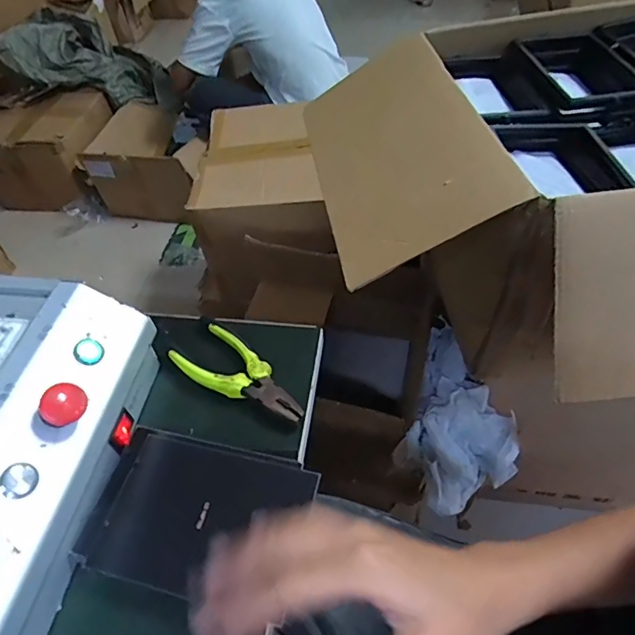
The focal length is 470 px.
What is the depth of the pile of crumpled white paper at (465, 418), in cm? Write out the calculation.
Edges: (427, 352), (515, 475)
Actual size across the view ≈ 20.7 cm
Size in pixels = √((515 - 427)² + (475 - 352)²) = 151 px
Distance from the camera = focal length · actual size / size in pixels = 470 · 20.7 / 151 = 64.4 cm
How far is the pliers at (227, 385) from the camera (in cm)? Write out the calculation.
Edges: (168, 351), (304, 414)
Actual size across the view ≈ 13.8 cm
Size in pixels = √((304 - 168)² + (414 - 351)²) = 150 px
Distance from the camera = focal length · actual size / size in pixels = 470 · 13.8 / 150 = 43.2 cm
